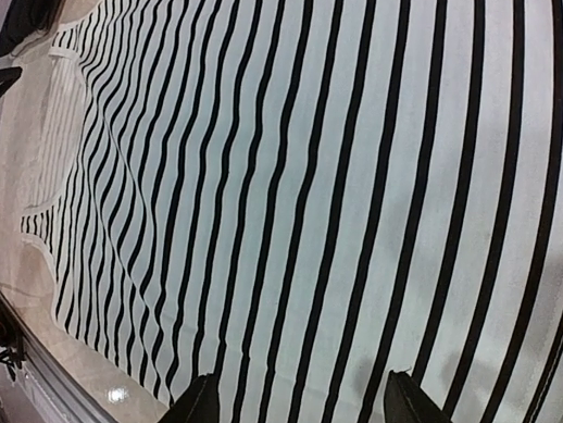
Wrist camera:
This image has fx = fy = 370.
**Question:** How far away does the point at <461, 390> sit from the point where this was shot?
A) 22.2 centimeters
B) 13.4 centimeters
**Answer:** B) 13.4 centimeters

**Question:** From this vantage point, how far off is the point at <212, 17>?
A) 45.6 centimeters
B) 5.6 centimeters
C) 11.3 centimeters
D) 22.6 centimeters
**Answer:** D) 22.6 centimeters

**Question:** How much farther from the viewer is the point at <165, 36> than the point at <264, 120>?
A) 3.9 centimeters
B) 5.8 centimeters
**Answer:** B) 5.8 centimeters

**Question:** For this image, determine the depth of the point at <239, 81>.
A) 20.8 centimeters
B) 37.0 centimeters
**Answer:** A) 20.8 centimeters

